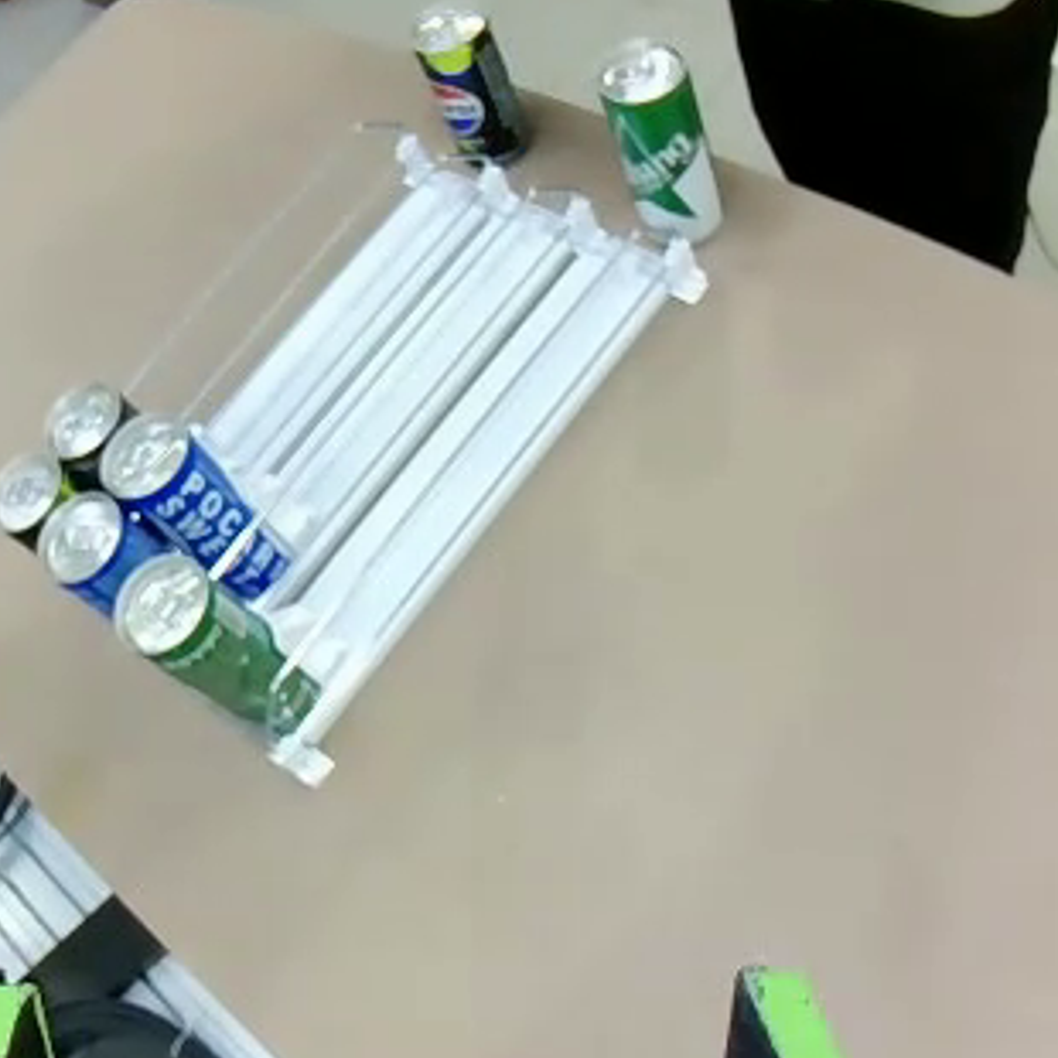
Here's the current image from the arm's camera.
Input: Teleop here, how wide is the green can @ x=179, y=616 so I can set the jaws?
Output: about 4.5cm
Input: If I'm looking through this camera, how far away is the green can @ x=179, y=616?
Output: about 58.4cm
